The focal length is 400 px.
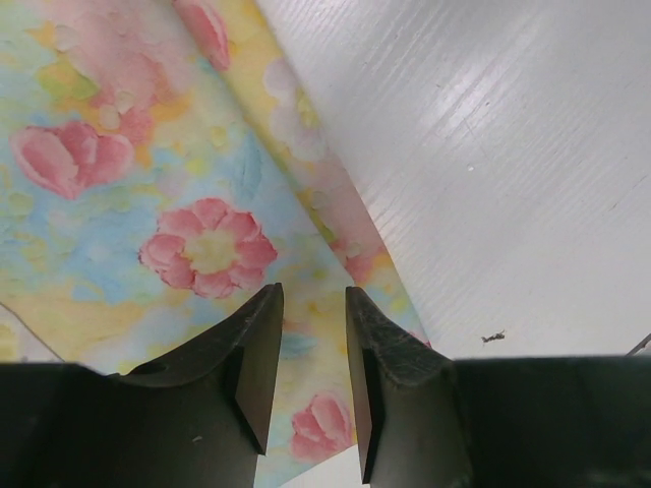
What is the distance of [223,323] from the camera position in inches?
4.08

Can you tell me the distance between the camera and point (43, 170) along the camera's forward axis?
15.3cm

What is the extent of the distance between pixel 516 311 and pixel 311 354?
0.106m

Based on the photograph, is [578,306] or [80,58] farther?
[578,306]

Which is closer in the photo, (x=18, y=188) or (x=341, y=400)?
(x=18, y=188)

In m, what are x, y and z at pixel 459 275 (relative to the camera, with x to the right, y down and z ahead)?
(0.063, 0.012, 0.192)

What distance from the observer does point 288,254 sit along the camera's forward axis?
17.5 centimetres

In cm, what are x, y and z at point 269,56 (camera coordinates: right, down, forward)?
(-2.2, -7.3, 14.9)

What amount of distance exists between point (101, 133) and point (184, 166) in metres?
0.033

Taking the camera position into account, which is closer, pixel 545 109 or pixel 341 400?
pixel 545 109

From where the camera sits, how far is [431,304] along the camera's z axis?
7.75 inches

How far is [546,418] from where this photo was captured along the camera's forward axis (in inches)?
1.24

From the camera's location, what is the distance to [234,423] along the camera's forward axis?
0.073 m

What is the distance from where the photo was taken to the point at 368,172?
0.171m

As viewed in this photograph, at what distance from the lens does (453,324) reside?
20.2 cm

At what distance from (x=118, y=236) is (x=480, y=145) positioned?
157 millimetres

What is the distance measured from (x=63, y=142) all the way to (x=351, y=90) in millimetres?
113

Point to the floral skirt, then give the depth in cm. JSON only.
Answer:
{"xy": [153, 153], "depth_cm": 15.5}
